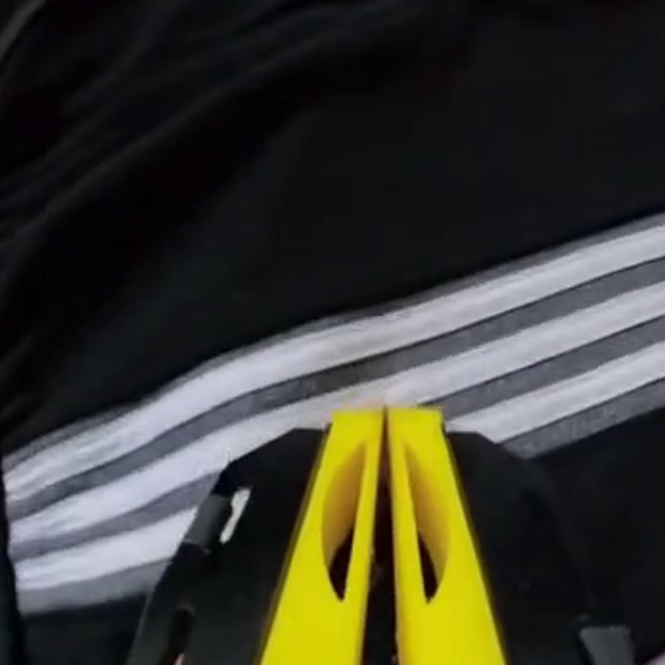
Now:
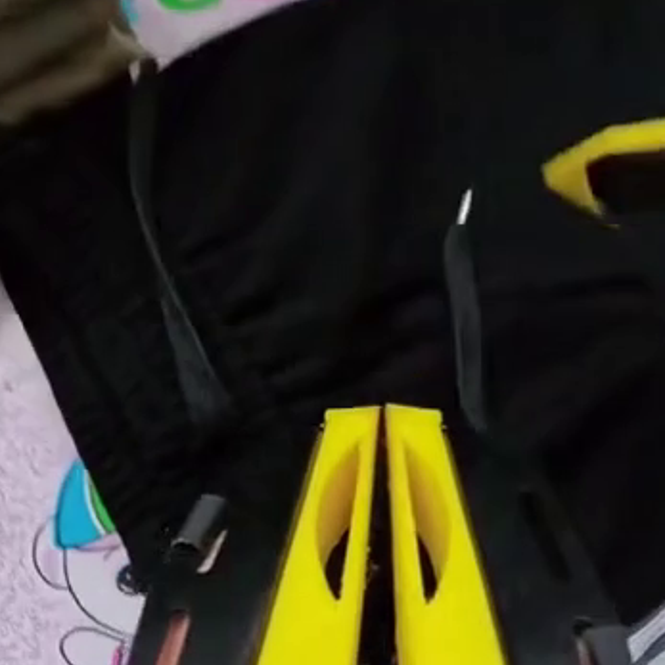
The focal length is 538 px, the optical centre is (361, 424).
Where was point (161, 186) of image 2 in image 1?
out of view
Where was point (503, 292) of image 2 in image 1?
[171, 54]
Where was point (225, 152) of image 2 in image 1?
out of view
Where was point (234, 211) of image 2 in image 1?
out of view
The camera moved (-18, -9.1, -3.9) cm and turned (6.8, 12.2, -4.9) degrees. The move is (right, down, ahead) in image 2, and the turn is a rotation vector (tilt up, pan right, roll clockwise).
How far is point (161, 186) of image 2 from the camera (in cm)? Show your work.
Match in image 1: out of view, so can't triangulate
Depth ≈ 21.5 cm
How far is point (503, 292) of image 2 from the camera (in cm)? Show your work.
Match in image 1: (171, 54)
Lens distortion: too large to triangulate
Depth ≈ 23.8 cm
